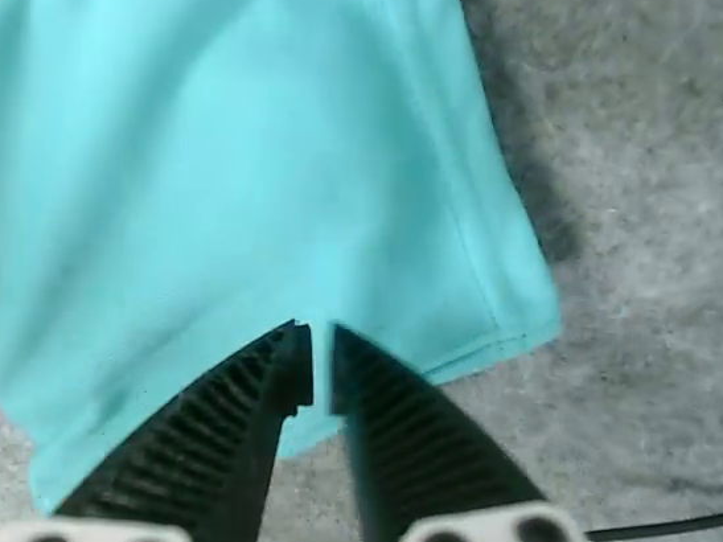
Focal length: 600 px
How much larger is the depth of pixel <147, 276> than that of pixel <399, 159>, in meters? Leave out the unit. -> 0.033
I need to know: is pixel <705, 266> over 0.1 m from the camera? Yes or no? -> Yes
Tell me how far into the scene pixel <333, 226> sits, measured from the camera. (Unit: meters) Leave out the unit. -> 0.168
